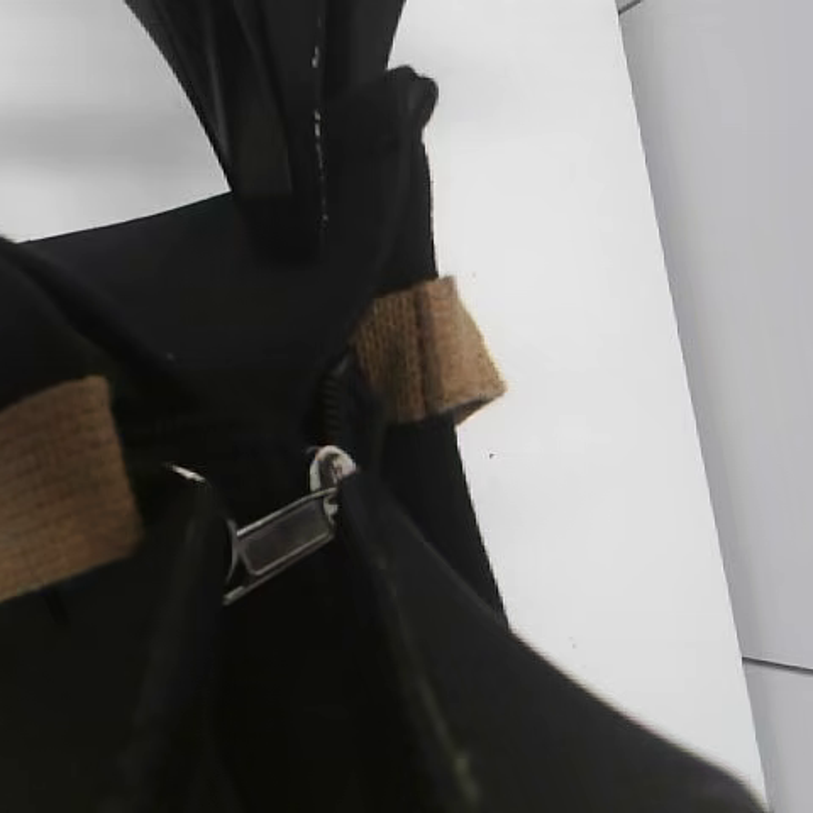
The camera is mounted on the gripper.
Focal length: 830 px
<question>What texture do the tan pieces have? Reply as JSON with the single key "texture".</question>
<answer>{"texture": "woven"}</answer>
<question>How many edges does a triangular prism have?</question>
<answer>Nine edges</answer>
<question>Could you estimate how far the zipper at column 329, row 397 is from the fingertips of the gripper?</question>
<answer>Approx. 0.035 m</answer>
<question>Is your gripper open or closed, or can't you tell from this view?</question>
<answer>I can't tell for certain from this view whether my gripper is open or closed.</answer>
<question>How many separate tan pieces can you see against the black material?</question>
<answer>Two</answer>
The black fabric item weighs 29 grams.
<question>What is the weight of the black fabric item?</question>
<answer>29 grams</answer>
